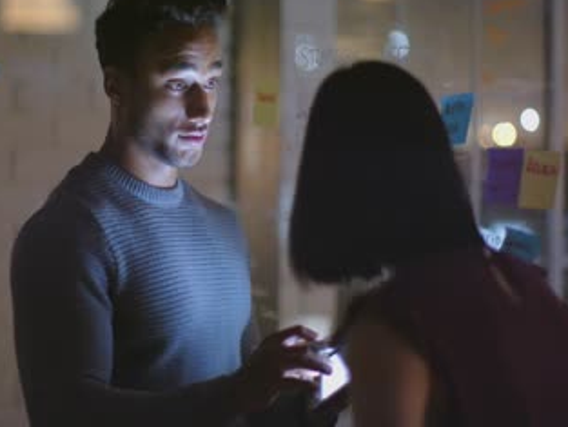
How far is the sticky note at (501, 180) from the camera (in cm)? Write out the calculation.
Opposite edges: (503, 147), (503, 206)
Real span ≈ 16.1 cm
Apparent span = 206 - 147 = 59 px
Focal length ≈ 930 px
Depth = focal length · real span / apparent span = 930 · 16.1 / 59 = 253.8 cm
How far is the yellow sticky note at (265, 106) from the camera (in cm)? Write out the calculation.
Opposite edges: (264, 90), (264, 126)
Real span ≈ 12.2 cm
Apparent span = 126 - 90 = 36 px
Depth = focal length · real span / apparent span = 930 · 12.2 / 36 = 315.2 cm
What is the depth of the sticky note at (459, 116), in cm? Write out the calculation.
Opposite edges: (457, 93), (457, 146)
Real span ≈ 12.6 cm
Apparent span = 146 - 93 = 53 px
Depth = focal length · real span / apparent span = 930 · 12.6 / 53 = 221.1 cm
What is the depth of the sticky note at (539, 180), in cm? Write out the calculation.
Opposite edges: (543, 150), (535, 209)
Real span ≈ 15.8 cm
Apparent span = √((543 - 535)² + (209 - 150)²) = 60 px
Depth = focal length · real span / apparent span = 930 · 15.8 / 60 = 244.9 cm
